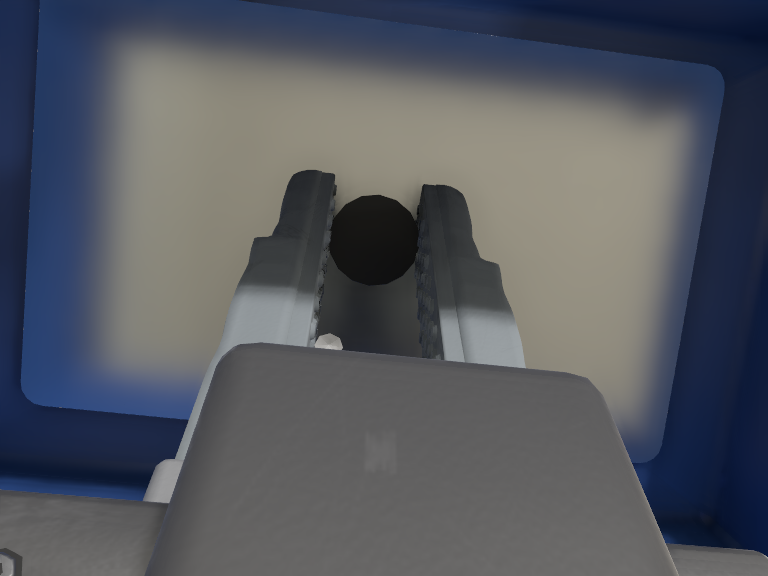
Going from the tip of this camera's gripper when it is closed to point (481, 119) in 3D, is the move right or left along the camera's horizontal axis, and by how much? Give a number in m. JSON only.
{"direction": "right", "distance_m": 0.028}

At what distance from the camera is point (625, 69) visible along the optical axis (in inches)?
6.72

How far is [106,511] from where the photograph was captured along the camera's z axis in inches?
2.39

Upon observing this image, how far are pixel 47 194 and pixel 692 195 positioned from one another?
17.3 cm

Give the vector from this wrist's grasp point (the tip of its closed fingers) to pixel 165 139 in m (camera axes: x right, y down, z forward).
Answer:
(-0.055, -0.018, 0.000)

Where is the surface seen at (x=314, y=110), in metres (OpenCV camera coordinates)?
(-0.018, -0.047, 0.168)

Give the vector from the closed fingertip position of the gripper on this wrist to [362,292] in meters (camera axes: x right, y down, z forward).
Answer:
(-0.004, 0.022, 0.007)

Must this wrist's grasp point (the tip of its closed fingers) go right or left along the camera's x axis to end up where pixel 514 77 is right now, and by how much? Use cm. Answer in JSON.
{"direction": "right", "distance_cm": 3.7}

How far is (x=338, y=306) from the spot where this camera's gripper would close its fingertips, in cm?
2.9

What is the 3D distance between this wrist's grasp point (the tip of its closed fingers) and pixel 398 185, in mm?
10

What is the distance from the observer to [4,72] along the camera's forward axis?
16.6 cm

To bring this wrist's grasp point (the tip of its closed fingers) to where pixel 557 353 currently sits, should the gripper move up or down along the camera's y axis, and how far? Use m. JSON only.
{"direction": "down", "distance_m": 0.039}

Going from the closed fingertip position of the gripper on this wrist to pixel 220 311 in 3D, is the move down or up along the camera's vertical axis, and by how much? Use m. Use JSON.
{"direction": "down", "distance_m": 0.027}

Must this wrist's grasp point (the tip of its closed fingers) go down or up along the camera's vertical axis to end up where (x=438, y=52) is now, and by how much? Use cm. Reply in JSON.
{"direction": "up", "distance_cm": 4.1}

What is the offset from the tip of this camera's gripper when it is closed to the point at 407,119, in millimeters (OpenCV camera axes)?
(8, -24, 2)

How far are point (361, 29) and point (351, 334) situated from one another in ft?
0.264

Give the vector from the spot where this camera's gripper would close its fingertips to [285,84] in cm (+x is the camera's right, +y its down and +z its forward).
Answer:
(-2.3, -3.2, 0.0)

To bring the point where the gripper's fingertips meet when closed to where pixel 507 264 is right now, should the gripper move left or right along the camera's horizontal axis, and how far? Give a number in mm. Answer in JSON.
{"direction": "right", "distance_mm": 36}

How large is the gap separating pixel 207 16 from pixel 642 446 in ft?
0.549

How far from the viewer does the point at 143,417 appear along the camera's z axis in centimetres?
18.0
